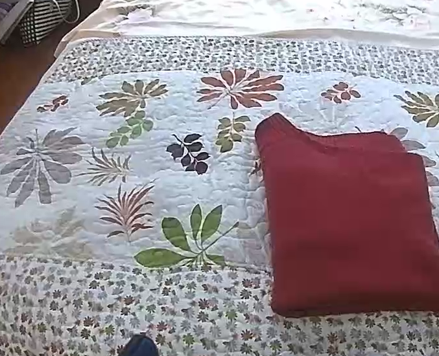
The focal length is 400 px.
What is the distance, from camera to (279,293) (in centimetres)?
44.2

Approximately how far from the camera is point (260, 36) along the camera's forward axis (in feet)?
3.049

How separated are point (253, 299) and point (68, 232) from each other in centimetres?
28.0

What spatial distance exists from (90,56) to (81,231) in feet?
1.767

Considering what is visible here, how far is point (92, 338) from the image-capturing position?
1.404 feet

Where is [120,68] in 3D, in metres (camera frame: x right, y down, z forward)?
(-0.229, -0.245, 0.854)

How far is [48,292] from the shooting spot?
47.0 centimetres

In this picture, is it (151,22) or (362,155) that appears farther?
(151,22)

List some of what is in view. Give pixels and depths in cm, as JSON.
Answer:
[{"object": "floral quilt", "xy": [71, 193], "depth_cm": 59.2}, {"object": "red garment", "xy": [353, 220], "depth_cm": 48.0}]

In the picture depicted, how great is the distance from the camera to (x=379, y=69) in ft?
2.678

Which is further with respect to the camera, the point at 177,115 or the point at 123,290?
the point at 177,115

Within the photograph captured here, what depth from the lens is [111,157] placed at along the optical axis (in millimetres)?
644

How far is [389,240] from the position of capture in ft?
1.509

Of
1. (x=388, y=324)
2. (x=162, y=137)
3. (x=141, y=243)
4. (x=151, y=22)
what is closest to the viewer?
(x=388, y=324)

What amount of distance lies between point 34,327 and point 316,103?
59.6 centimetres

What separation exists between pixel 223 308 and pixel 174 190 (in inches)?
7.96

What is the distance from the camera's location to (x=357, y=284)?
0.432 m

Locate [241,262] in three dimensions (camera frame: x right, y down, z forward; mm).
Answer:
(26, 105, 492)
